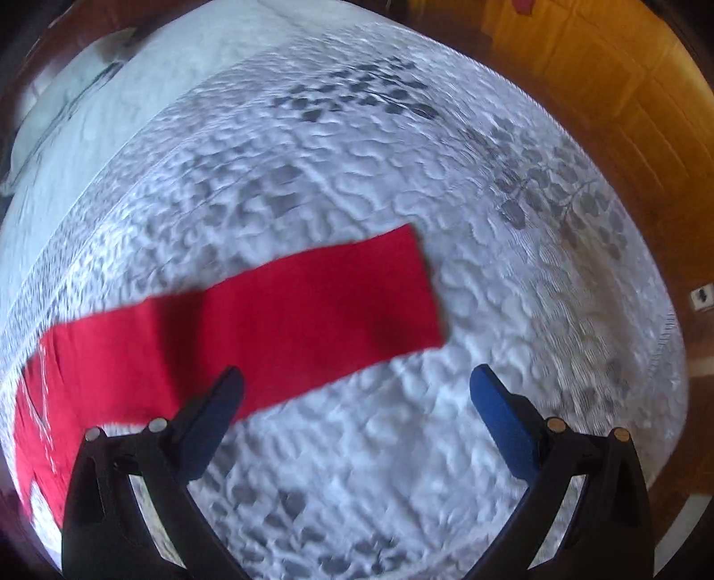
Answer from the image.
Operator: I'm wondering how far the spot at pixel column 369, row 493 is from the spot at pixel column 379, row 437.
A) 2.6 cm
B) 3.8 cm
C) 5.7 cm
D) 1.7 cm
Robot: B)
Operator: Say the depth of the spot at pixel column 202, row 127.
A) 10.3 cm
B) 4.7 cm
C) 22.4 cm
D) 2.2 cm
Robot: C)
Operator: how far is the spot at pixel column 467, row 269 from the spot at pixel column 274, row 301 in real life
A) 12.0 cm
B) 6.9 cm
Robot: A)
Operator: The spot at pixel column 389, row 80 is how far from the camera?
A) 21.0 cm
B) 10.0 cm
C) 43.9 cm
Robot: A)
Operator: depth of the spot at pixel column 386, row 511
A) 6.1 cm
B) 12.8 cm
Robot: B)
Operator: I'd like to know the distance between the spot at pixel column 389, row 80 and the spot at pixel column 202, row 127.
A) 20.3 cm
B) 12.1 cm
C) 34.2 cm
Robot: A)
